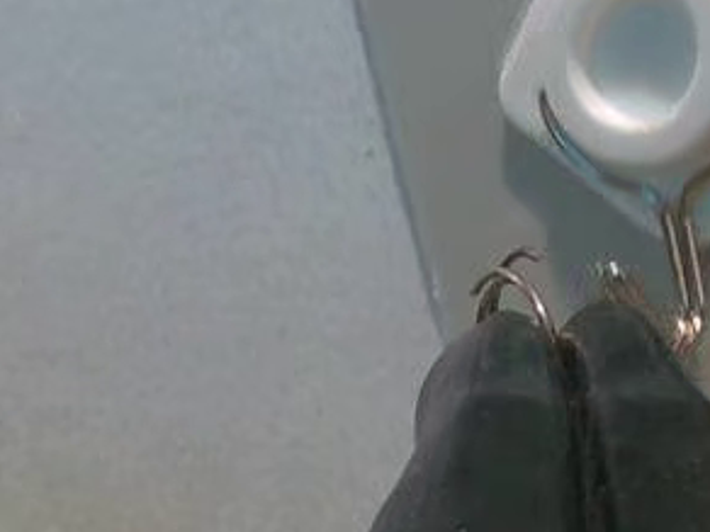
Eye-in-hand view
Looking at the spot at (x=426, y=508) and the hook at (x=682, y=270), what sits nearer the lens is the spot at (x=426, y=508).
The offset in depth of the spot at (x=139, y=528) relative to the spot at (x=511, y=382) is 16.1 centimetres.
The Euclidean distance from the spot at (x=426, y=508) to the hook at (x=682, y=270) measures 6.3 centimetres.
